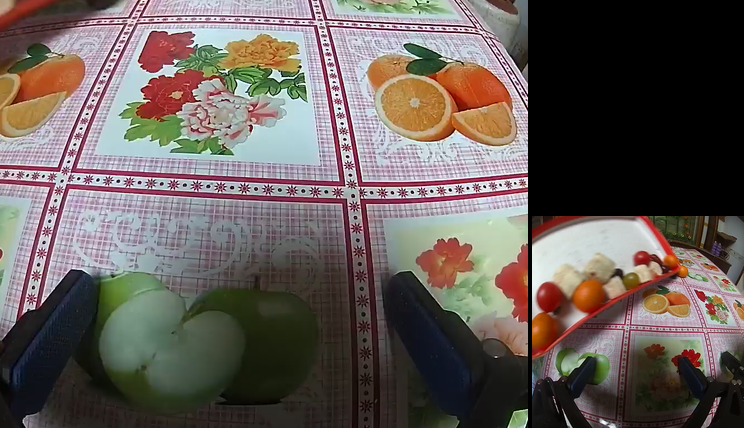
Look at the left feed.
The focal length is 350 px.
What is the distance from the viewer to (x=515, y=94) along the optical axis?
0.15m

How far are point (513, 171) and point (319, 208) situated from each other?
0.333 feet

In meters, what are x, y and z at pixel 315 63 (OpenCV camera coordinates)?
(0.029, -0.079, 0.169)

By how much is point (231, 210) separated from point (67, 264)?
6.6 centimetres

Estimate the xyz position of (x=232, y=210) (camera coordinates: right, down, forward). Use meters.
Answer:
(-0.012, -0.001, 0.128)

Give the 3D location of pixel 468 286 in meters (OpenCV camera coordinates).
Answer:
(0.078, 0.030, 0.114)

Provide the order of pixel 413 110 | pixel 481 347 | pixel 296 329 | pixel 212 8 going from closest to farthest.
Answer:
pixel 481 347 < pixel 296 329 < pixel 413 110 < pixel 212 8

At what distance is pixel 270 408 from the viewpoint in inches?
3.79

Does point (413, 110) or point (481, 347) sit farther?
point (413, 110)

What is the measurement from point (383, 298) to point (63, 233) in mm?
122

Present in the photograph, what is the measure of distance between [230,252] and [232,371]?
0.137 ft

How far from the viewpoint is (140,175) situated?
0.13m

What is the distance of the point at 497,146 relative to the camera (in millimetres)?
141

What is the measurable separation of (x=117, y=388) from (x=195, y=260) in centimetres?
5.3

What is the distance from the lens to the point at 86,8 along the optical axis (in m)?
0.19

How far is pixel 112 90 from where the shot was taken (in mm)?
153

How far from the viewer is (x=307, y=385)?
100 mm

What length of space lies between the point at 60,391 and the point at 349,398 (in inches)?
3.75

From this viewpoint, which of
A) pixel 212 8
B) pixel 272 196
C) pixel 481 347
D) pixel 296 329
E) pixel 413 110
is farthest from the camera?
pixel 212 8

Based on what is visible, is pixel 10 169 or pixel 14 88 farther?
pixel 14 88

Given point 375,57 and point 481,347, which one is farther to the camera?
point 375,57

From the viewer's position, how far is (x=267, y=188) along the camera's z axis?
0.436 ft

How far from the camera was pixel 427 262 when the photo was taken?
0.12 m
